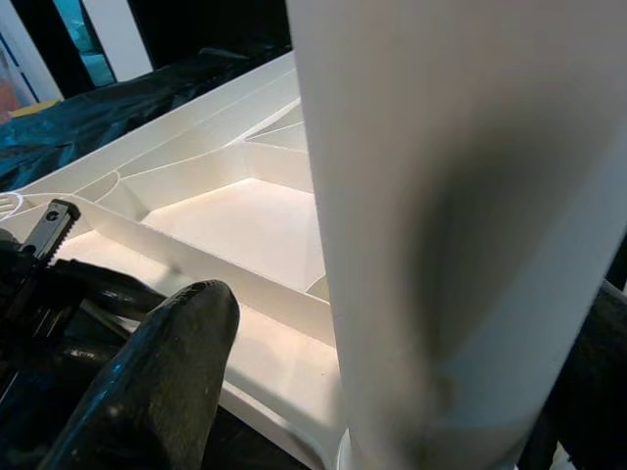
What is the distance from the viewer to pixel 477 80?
4.7 centimetres

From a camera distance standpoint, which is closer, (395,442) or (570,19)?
(570,19)

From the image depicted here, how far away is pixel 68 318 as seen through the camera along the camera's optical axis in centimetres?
19.9

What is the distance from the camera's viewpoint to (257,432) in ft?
0.544

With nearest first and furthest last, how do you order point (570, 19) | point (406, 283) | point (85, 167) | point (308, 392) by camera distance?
point (570, 19) → point (406, 283) → point (308, 392) → point (85, 167)

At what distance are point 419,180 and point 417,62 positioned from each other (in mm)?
15

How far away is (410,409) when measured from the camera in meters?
0.066

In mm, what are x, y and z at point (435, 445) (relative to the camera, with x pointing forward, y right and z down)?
(69, 21, 37)

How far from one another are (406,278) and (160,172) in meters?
0.319

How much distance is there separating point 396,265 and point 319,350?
154mm

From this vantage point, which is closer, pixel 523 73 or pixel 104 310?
pixel 523 73

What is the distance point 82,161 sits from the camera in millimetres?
340

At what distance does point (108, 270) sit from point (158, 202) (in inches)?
5.61

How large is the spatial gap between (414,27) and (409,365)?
0.159 ft

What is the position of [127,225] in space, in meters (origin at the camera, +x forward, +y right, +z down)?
(0.285, -0.134, -0.003)

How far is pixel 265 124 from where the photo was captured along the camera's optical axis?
449 millimetres

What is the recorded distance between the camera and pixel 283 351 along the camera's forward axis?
0.204m

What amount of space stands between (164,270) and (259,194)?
0.114m

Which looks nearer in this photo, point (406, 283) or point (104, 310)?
point (406, 283)

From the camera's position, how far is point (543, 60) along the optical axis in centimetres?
4.5

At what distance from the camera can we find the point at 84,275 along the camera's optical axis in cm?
20.9

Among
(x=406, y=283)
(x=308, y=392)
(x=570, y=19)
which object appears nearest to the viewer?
(x=570, y=19)

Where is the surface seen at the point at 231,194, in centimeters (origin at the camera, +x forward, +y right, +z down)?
(36.0, -7.5, -3.2)
